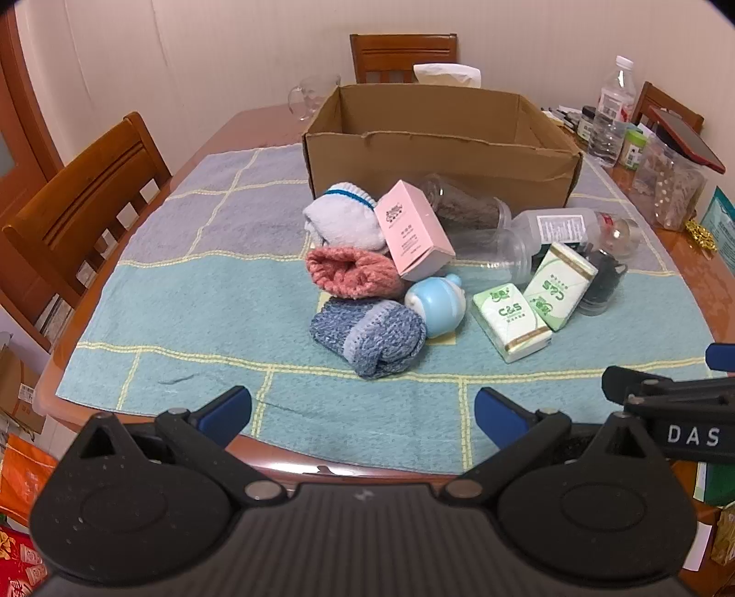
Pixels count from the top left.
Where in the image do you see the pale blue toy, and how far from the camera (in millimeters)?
column 437, row 303, 245 millimetres
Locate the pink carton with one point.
column 413, row 229
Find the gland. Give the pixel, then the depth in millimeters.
I can't spot any gland.
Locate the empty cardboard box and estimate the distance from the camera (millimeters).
column 440, row 156, 302 millimetres
